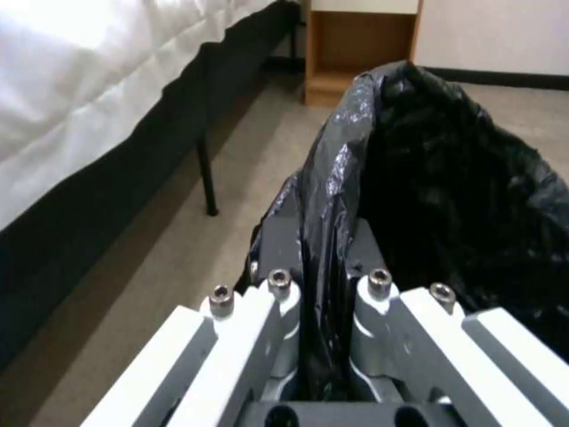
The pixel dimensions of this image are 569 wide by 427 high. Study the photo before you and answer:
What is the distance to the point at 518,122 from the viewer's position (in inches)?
42.21

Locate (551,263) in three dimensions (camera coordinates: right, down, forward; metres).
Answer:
(0.174, 0.024, 0.186)

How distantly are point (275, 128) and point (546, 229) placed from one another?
0.953 metres

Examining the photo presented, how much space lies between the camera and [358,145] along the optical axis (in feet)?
0.372

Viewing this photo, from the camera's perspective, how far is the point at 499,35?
48.71 inches

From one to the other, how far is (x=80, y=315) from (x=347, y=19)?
4.270 feet

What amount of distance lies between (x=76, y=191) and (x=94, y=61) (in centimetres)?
12.6

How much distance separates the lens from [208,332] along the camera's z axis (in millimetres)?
82

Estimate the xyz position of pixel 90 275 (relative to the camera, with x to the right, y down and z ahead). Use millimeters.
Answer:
(-418, 102, 626)

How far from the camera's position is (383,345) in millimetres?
88

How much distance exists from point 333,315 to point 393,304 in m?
0.023

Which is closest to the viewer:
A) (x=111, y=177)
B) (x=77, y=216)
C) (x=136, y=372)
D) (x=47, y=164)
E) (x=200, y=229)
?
(x=136, y=372)

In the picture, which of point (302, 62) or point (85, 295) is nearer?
point (85, 295)

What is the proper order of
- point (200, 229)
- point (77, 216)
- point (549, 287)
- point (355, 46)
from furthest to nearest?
1. point (355, 46)
2. point (200, 229)
3. point (77, 216)
4. point (549, 287)

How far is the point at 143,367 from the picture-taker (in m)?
0.068

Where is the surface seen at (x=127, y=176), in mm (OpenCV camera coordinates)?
(-222, -39, 413)

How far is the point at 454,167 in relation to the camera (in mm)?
188

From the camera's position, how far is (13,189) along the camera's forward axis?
0.228 meters

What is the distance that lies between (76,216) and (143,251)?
0.355m

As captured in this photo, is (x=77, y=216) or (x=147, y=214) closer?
(x=77, y=216)

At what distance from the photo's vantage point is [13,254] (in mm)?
271

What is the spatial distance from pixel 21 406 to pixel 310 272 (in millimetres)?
593
